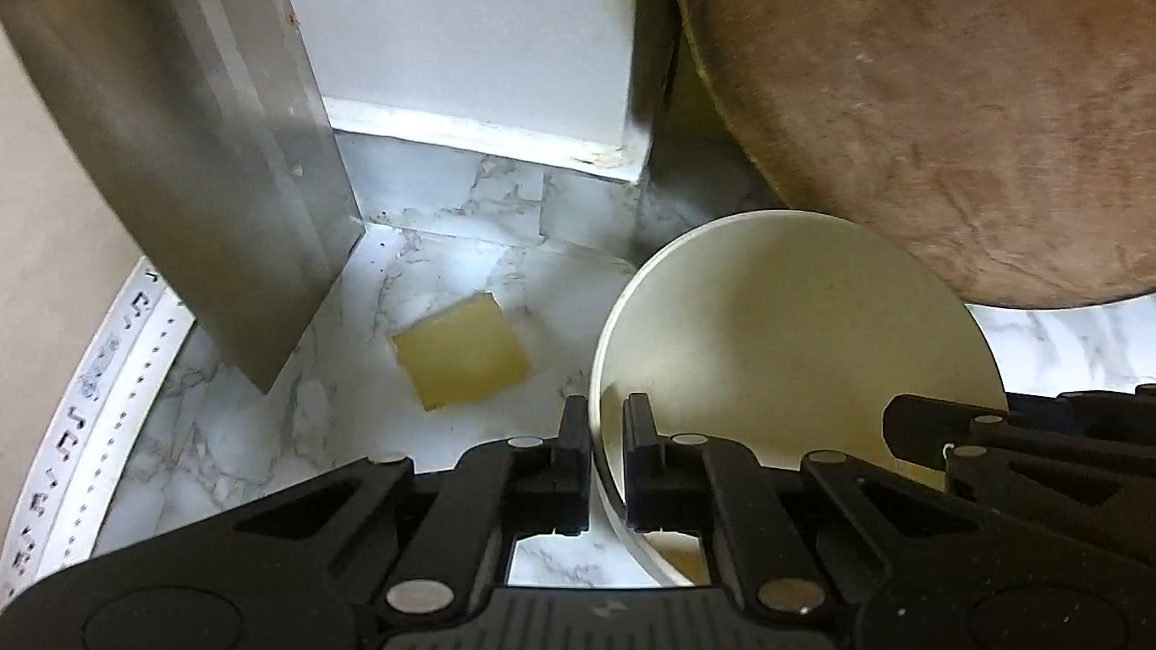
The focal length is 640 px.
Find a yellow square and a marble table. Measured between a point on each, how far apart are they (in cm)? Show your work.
Yellow square: pixel (462, 360), depth ≈ 24.3 cm
Marble table: pixel (462, 237), depth ≈ 28.5 cm
Gap across the image ≈ 5.0 cm
Depth gap = 28.5 − 24.3 = 4.2 cm
Straight-line distance = √(gap across the image² + depth gap²) = √(5.0² + 4.2²) = 6.5 cm
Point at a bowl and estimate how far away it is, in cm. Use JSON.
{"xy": [792, 338], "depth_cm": 19.3}
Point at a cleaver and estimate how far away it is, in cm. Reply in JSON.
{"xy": [191, 101], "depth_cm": 16.3}
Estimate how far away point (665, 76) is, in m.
0.233
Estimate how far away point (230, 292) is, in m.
0.204
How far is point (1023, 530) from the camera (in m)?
0.062
